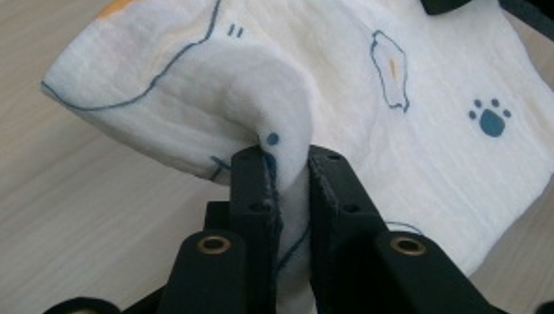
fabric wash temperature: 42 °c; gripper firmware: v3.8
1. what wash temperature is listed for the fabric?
42 °c
2. Checking: how far is pixel [278, 305] from pixel [12, 113] in centimeters? Reply in plain English.
26 centimetres
3. Tell me the distance between the camera and the cloth at pixel [303, 49]. (in centimeters) Reply in plain English.
It's 12 centimetres away.
4. Give me the direct distance from the cloth at pixel [303, 49] to pixel [277, 91]. (in centimeters) Reply in plain English.
Around 3 centimetres.
5. Need depth of pixel [184, 177] from the camera. (in centimeters) Reply in plain English.
27 centimetres or so.
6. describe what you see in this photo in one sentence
a black two-fingered gripper is pinching a white cloth with blue line drawings and a paw print on it, over a pale wood-look surface.
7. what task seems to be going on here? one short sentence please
a gripper seems to be picking up or folding a piece of fabric.
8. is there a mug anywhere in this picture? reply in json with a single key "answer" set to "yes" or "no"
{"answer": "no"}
